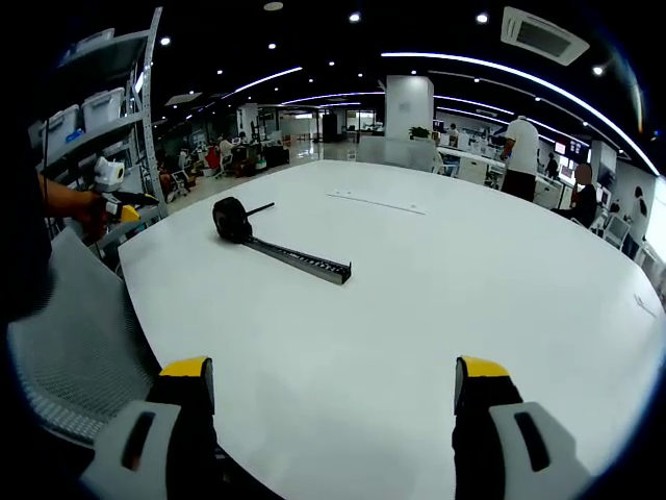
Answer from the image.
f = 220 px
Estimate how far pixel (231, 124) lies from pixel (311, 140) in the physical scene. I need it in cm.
250.9 centimetres

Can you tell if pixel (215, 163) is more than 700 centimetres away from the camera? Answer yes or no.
no

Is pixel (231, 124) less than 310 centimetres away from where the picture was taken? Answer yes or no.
no

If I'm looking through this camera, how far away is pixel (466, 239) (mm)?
418 millimetres

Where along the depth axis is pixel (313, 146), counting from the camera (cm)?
546.2 centimetres

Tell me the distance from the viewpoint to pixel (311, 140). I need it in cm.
558.7 centimetres

